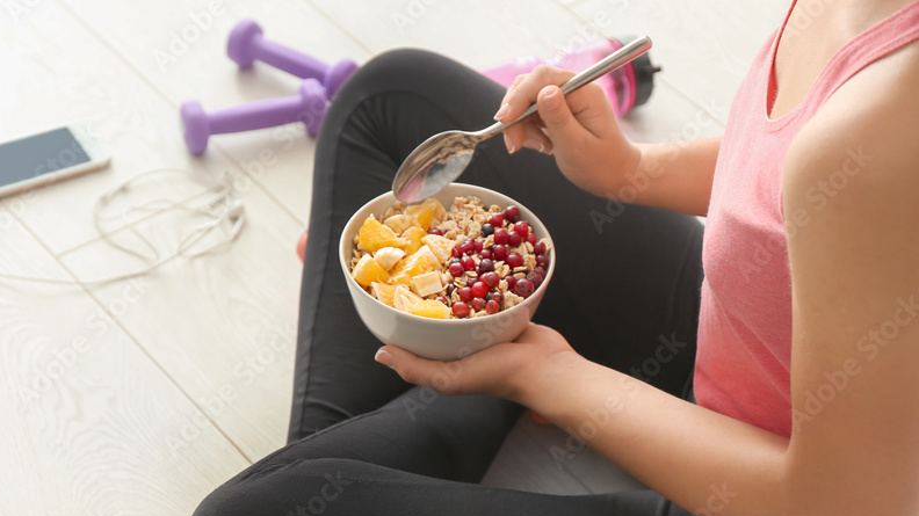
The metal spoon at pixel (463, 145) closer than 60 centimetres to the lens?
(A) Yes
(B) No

B

